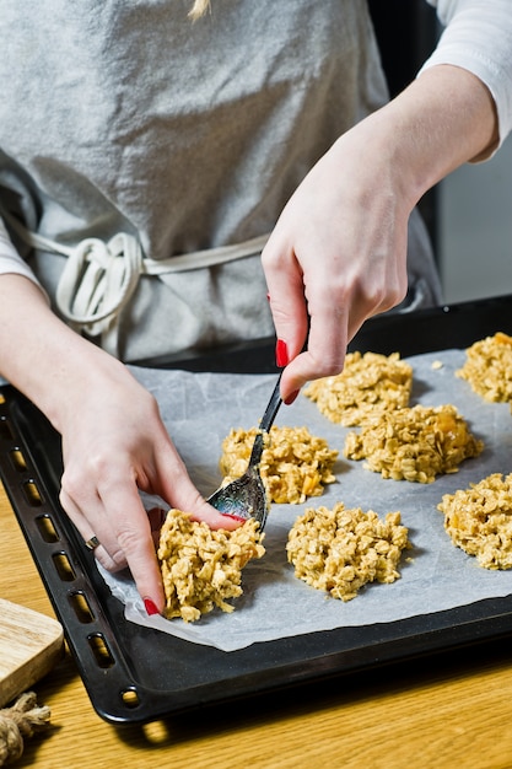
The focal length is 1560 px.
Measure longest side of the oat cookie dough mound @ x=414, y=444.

8 cm.

